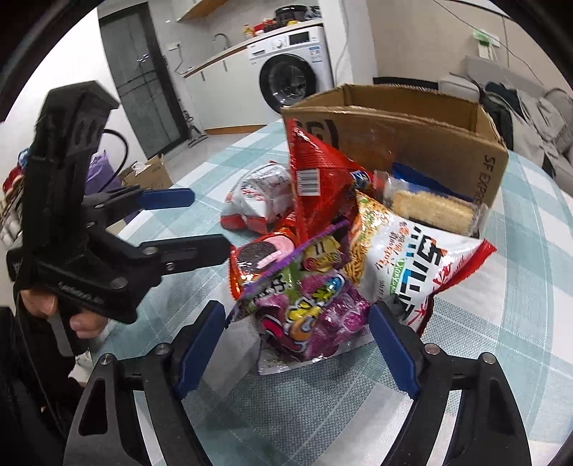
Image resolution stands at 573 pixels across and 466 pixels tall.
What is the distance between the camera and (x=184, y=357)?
66mm

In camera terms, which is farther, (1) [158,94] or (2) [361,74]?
(1) [158,94]

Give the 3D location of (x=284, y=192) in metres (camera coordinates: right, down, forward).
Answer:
(-0.011, -0.049, 0.194)

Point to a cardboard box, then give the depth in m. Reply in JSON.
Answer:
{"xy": [423, 143], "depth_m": 0.135}

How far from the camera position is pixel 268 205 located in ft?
0.613

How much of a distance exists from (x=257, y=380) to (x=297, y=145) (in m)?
0.166

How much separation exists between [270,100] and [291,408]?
5.968 feet

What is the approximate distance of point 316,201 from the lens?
5.54 inches

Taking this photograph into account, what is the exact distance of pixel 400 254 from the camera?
116 mm

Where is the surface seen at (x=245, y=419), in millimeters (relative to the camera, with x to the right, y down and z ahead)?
(-36, 121, 116)

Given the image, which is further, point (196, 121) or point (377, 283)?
point (196, 121)

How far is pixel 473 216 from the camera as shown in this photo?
113mm

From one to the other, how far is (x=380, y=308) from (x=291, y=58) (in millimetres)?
1613

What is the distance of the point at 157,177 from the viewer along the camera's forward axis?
4.101 ft

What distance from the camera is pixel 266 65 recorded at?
1177 mm

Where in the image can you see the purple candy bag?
[308,308]

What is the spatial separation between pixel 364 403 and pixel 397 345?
0.247 ft

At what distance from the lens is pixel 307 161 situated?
5.35 inches

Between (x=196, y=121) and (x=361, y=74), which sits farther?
(x=196, y=121)
